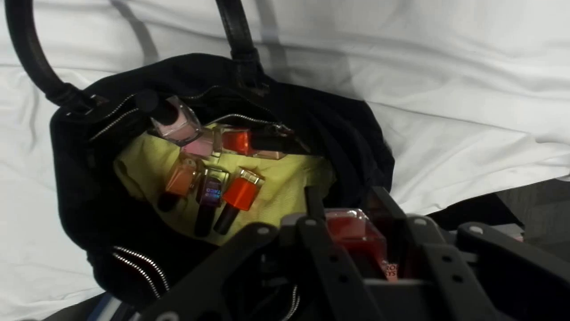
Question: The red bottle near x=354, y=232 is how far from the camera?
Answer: 14.9cm or so.

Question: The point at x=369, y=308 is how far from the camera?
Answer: 7.5cm or so.

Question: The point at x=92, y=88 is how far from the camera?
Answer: 22.5cm or so.

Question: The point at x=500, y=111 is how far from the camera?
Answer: 36.8cm or so.

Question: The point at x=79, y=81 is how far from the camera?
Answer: 35.7cm or so.

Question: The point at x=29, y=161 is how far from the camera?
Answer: 41.3cm or so.

